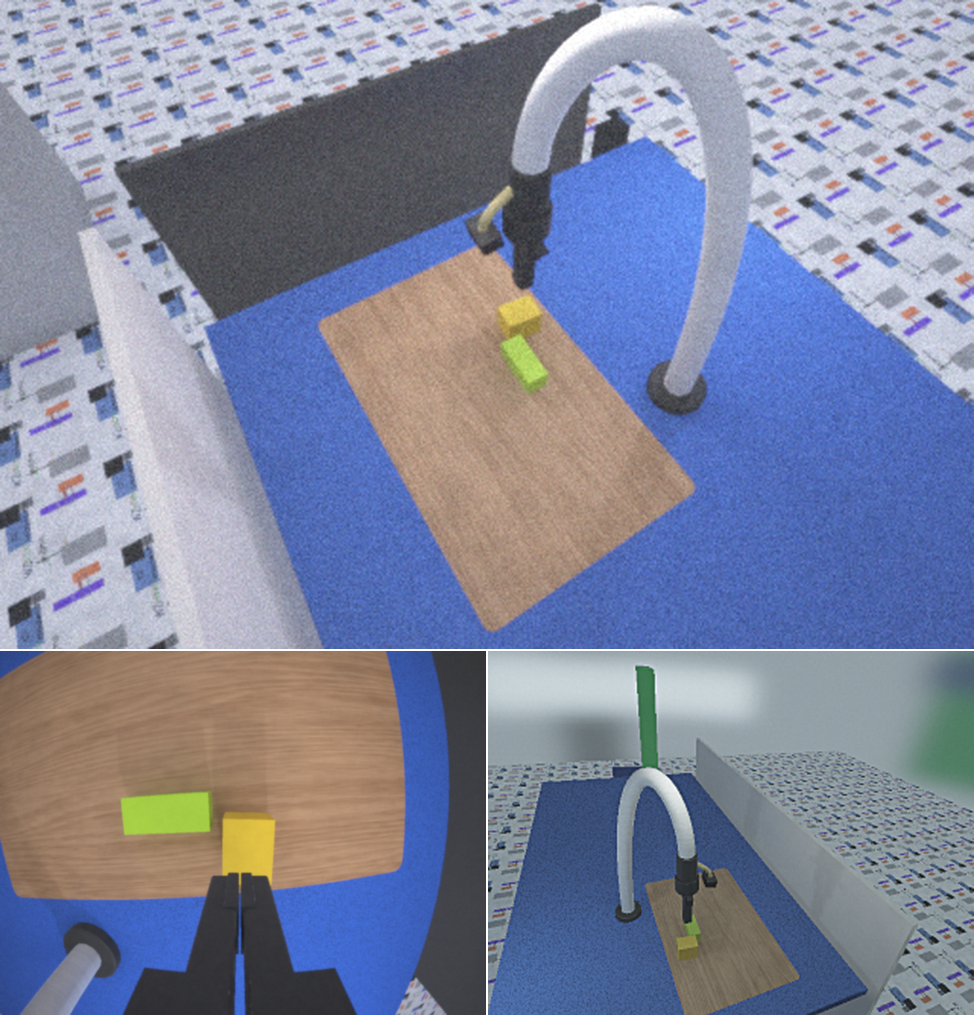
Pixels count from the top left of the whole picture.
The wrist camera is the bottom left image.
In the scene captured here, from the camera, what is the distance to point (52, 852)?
26.2 cm

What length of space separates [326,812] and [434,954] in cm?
61.4

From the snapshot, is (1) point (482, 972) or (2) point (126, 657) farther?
(1) point (482, 972)

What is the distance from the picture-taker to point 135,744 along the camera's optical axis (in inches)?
9.50

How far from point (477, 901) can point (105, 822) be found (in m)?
0.71

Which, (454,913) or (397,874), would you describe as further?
(454,913)

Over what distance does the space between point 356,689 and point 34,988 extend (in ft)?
2.47

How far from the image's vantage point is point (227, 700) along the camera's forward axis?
0.775 feet

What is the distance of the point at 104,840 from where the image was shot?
0.26 m

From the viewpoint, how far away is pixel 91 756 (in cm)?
24.1

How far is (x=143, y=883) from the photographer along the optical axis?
273 mm

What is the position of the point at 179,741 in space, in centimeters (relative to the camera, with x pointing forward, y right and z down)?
(24.3, -6.5, -9.5)

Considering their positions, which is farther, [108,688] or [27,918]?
[27,918]

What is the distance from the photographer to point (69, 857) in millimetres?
264

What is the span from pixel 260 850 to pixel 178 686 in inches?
7.62

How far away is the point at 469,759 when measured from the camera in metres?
0.37

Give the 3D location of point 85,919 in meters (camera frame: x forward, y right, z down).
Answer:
(0.283, -0.217, 0.119)
